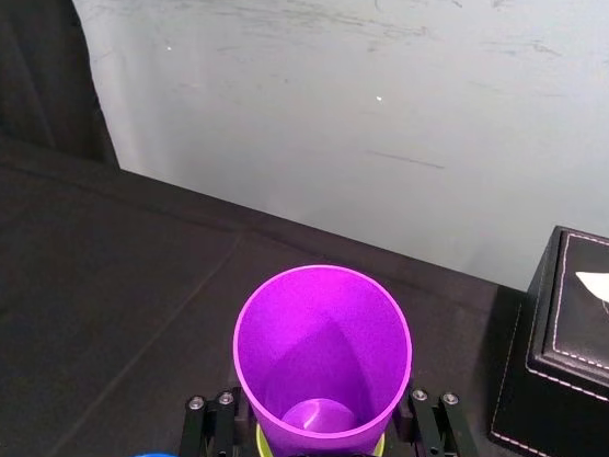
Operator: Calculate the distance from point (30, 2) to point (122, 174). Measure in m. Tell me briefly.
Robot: It's about 0.373 m.
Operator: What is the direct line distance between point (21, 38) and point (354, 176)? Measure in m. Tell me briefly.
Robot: It comes to 0.613 m.
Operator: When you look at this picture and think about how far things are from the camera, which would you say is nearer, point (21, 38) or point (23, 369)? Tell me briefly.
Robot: Point (23, 369) is in front.
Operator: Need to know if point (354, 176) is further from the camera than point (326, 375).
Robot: yes
